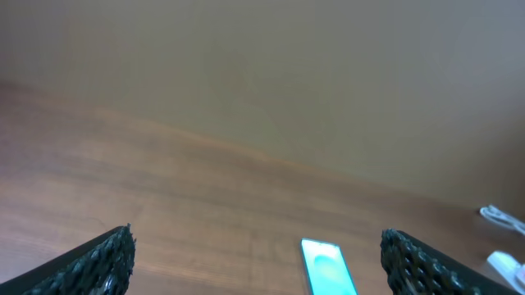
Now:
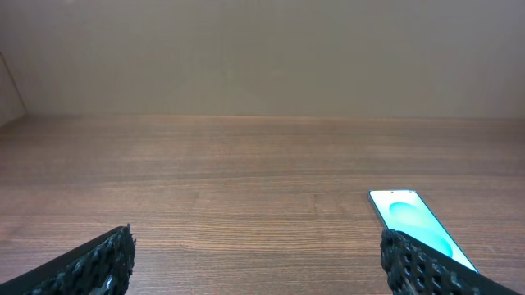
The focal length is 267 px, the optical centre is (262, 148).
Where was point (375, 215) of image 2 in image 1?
[301, 264]
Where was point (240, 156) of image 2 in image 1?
[192, 178]
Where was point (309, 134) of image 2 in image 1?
[261, 171]
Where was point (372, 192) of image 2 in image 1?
[303, 241]
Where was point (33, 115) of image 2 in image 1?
out of view
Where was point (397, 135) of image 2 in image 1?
[336, 191]
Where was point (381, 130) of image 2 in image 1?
[324, 183]
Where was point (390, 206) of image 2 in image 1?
[316, 257]
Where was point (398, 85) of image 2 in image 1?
[346, 147]
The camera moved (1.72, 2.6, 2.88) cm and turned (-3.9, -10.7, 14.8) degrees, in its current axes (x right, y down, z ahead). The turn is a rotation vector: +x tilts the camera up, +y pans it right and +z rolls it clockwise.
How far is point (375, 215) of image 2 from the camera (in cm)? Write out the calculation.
Match in image 1: (301, 264)
Lens distortion: small
Corrected for the turn = (301, 264) rotated by (3.9, 10.7, -14.8) degrees = (379, 228)
Shift in y = 228 - 215 = 13 px
Pixels from centre = 228 - 148 = 80 px
Depth = (focal length * move down - pixels from centre * move ahead) / shift = (267 * 2.6 - 80 * 2.88) / 13 = (694.2 - 230.4) / 13 = 463.8 / 13 = 35.7 cm
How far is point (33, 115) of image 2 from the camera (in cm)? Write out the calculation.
Match in image 1: out of view, so can't triangulate
Depth by eye ≈ 62.6 cm
